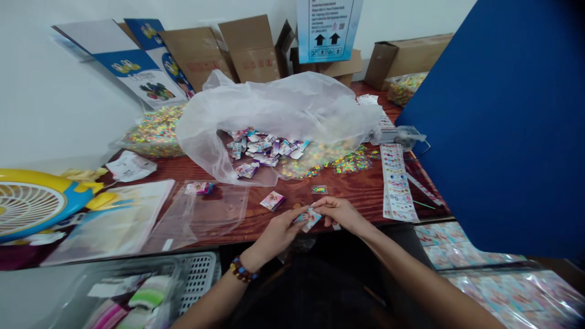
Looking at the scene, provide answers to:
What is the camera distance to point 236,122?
0.464 m

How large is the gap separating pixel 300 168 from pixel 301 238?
712 millimetres

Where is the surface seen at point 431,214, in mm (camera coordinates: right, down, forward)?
(358, 178, 379)

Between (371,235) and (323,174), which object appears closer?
(371,235)

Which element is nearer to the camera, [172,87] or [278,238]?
[278,238]

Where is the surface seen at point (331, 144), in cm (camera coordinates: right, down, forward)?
(12.3, -8.7, 49.4)

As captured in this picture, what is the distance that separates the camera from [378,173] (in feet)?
1.573

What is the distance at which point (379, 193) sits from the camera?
0.431 m

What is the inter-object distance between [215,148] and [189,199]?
0.197 metres

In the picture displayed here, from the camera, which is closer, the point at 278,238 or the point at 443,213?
the point at 278,238

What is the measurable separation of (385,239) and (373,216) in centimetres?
13.6

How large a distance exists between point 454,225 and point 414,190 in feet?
0.513

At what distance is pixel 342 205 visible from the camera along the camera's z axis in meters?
0.307

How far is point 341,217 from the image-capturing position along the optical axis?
11.50 inches

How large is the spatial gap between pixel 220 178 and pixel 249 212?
159 millimetres

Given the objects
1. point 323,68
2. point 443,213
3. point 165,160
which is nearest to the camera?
point 443,213

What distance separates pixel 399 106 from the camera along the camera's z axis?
762 millimetres

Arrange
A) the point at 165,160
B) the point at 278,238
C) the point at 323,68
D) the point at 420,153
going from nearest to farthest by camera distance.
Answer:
1. the point at 278,238
2. the point at 420,153
3. the point at 165,160
4. the point at 323,68

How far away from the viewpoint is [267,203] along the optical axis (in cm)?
39.8

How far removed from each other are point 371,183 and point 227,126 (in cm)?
51.2

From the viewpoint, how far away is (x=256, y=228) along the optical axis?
1.269 ft

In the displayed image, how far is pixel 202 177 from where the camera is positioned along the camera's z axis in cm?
53.3

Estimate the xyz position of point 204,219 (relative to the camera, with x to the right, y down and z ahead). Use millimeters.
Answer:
(-262, 214, 411)
